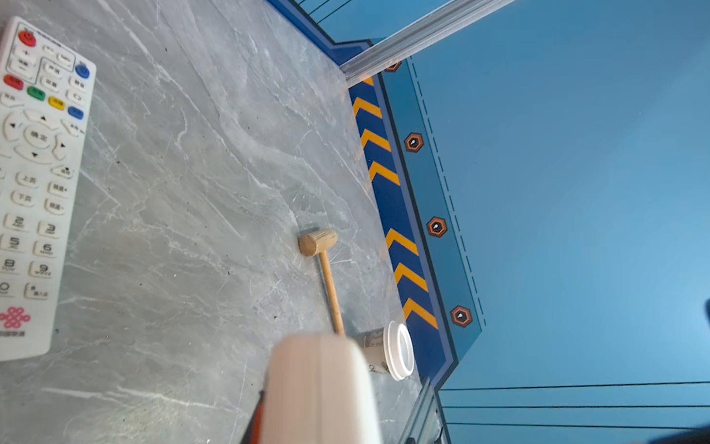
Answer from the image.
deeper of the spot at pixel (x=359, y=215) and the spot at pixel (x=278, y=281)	spot at pixel (x=359, y=215)
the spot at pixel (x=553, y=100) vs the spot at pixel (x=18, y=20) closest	spot at pixel (x=18, y=20)
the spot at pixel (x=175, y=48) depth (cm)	30
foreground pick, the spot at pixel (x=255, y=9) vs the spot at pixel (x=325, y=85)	spot at pixel (x=255, y=9)
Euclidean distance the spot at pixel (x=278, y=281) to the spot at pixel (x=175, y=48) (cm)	25
